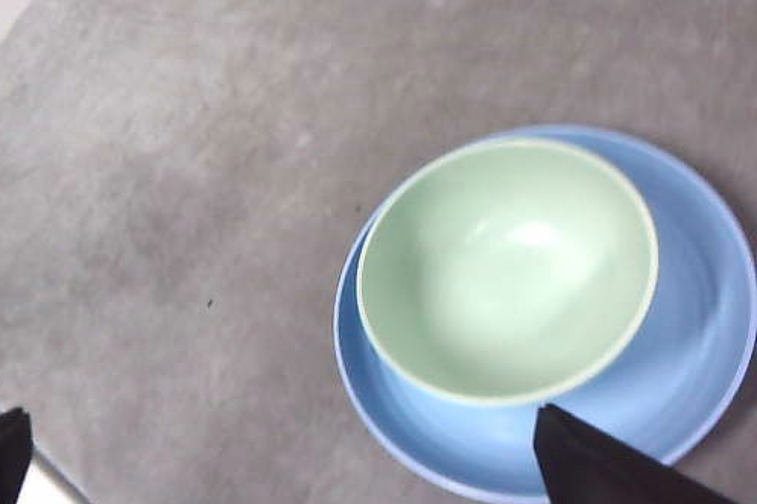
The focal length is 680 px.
Give the lateral move that would center the gripper on the green bowl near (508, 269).
right by 12.5 centimetres
Please estimate how far the plate near (671, 386) lies ahead of the gripper tips along its pointing axis.
17.1 centimetres
For alignment with the plate near (671, 386), is a rightward move of the end effector required? Write 1 for yes and 0 for no.
1
Distance from the jaw tips to the green bowl along the approach axis?
25.0 centimetres
